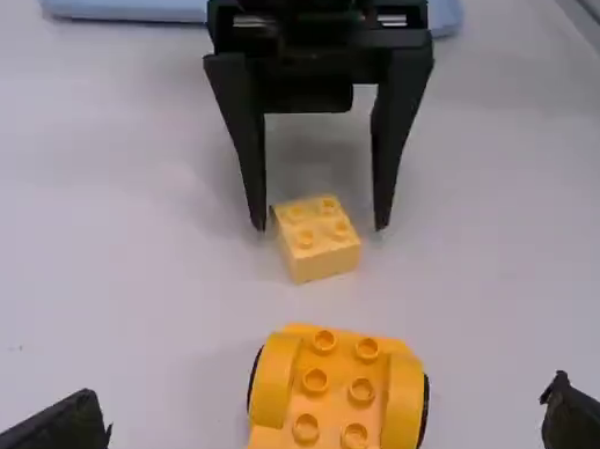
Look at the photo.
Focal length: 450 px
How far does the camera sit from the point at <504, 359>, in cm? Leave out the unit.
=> 18.5
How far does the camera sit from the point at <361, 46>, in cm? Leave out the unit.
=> 19.8
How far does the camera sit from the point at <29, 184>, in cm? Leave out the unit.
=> 25.9
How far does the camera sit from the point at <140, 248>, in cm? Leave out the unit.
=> 22.7
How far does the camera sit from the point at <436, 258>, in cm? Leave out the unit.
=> 22.4
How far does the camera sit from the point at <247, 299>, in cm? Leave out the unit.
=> 20.6
